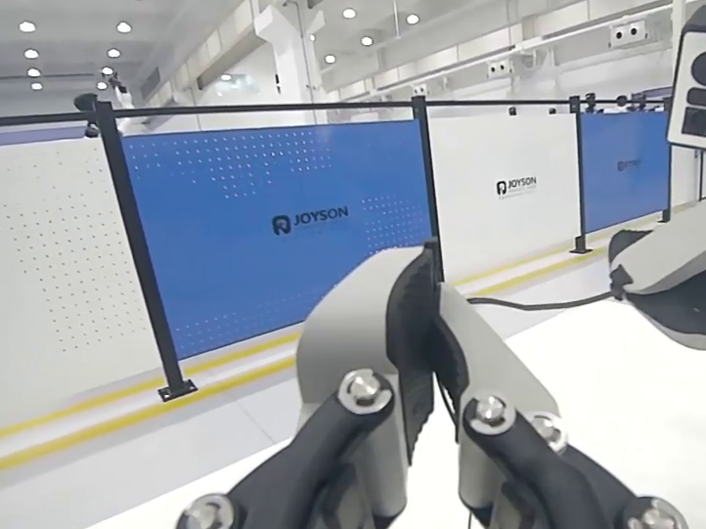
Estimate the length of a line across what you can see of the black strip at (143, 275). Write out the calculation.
Actual size: about 114.1 cm
Edges: (97, 118), (179, 396)
Apparent size = sqrt((179 - 97)^2 + (396 - 118)^2) = 290 px
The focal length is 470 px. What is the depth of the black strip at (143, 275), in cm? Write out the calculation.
Depth = focal length * actual size / apparent size = 470 * 114.1 / 290 = 184.9 cm
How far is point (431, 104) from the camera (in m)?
2.696
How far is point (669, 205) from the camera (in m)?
4.078
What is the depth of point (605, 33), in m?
5.110
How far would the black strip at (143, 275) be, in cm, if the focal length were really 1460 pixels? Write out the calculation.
Depth = focal length * actual size / apparent size = 1460 * 114.1 / 290 = 574.4 cm
